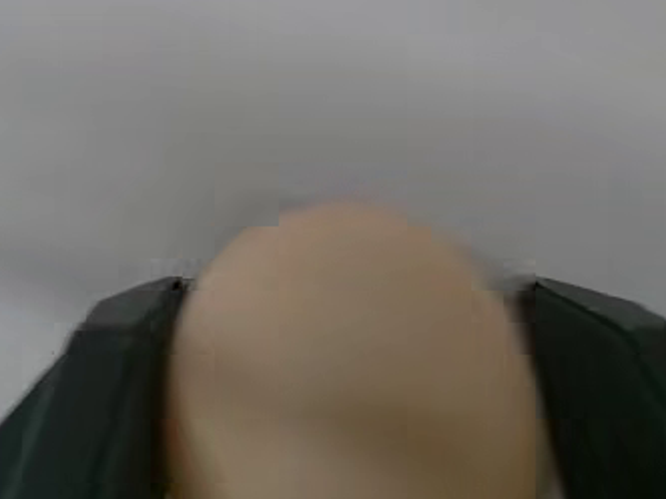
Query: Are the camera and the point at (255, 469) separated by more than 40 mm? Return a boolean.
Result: true
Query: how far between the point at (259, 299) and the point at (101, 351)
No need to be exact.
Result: 17 mm
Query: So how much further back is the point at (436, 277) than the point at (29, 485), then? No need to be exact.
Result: 24 mm
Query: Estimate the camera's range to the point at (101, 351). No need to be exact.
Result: 76 mm
